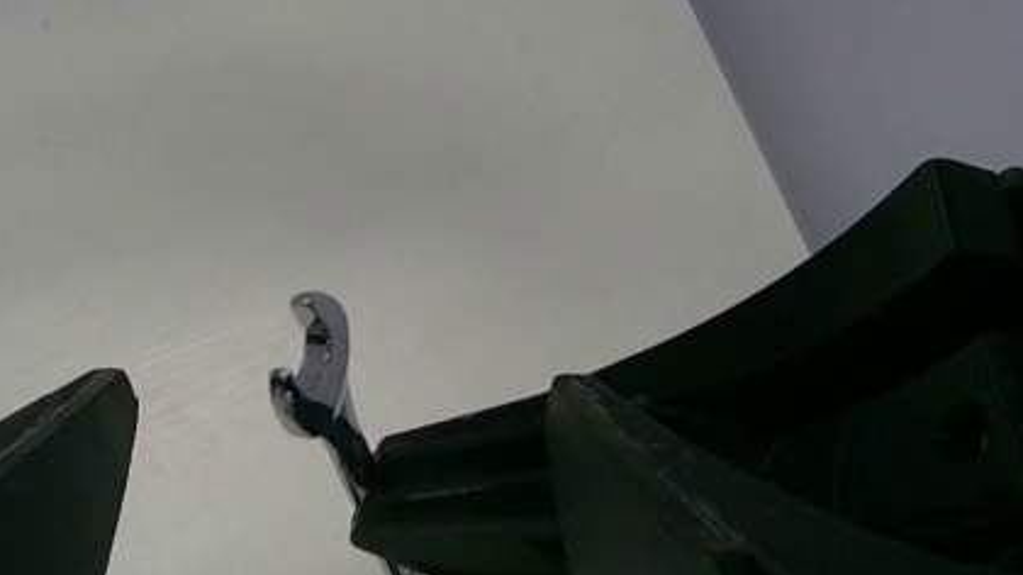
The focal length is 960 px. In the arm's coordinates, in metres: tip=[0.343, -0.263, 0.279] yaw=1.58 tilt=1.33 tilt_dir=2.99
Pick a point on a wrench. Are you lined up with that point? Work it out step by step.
Wrench: at (330, 391)
Where the gripper would land if lowered vertically: (305, 406)
Error right in the image ≈ 0.005 m
Error up in the image ≈ 0.004 m
Image right, in the arm's axes = (cos(yaw), sin(yaw)) = (cos(1.58), sin(1.58)) = (-0.009, 1.000)
Image up, in the arm's axes = (-sin(yaw), cos(yaw)) = (-1.000, -0.009)
Move = error right * image right + error up * image up = 0.005 * (-0.009, 1.000) + 0.004 * (-1.000, -0.009) = (-0.004, 0.005) m
New position = tip + move = (0.343, -0.263) + (-0.004, 0.005) = (0.339, -0.258) m
Length of the move = sqrt((-0.004)^2 + 0.005^2) = 0.006 m
Lined up (within 0.02 m)? 0.006 < 0.02, so yes
